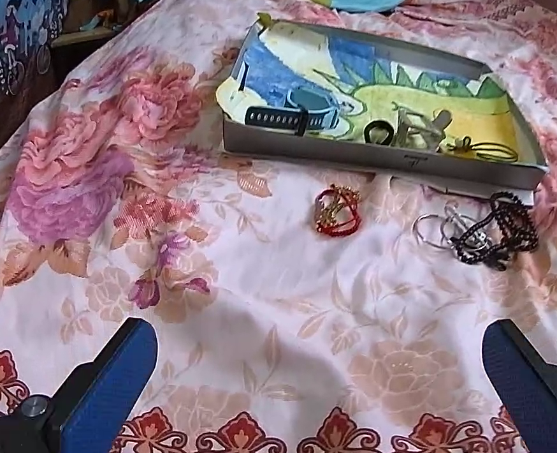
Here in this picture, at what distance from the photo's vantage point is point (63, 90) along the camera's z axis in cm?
47.8

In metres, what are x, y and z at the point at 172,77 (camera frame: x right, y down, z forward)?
(-0.133, -0.180, 0.446)

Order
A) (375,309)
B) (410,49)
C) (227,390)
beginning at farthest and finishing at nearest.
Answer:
1. (410,49)
2. (375,309)
3. (227,390)

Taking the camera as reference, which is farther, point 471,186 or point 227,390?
point 471,186

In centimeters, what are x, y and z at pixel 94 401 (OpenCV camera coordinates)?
(-4.2, 3.9, 7.5)

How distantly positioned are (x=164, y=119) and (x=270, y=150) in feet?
0.445

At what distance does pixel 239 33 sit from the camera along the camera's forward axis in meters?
0.520

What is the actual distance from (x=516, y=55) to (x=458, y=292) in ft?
2.933

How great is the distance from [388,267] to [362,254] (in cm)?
2.4

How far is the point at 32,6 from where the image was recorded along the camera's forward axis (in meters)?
0.816

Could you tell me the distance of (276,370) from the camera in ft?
0.661

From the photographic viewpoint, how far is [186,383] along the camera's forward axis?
0.204 metres

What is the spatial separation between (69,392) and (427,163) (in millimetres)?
354

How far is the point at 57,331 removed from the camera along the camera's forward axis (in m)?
0.210

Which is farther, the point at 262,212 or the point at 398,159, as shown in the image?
the point at 398,159

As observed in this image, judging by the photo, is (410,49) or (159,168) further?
(410,49)

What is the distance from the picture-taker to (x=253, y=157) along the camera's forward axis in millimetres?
367

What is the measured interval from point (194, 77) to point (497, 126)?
386 millimetres

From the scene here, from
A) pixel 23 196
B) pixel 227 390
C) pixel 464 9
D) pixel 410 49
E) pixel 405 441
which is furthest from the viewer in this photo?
pixel 464 9

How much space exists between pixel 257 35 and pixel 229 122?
0.700 ft

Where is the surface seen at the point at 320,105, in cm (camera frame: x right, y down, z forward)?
(4.0, -11.8, 37.1)

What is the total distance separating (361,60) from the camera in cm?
49.9

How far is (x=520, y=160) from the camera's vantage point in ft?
1.321
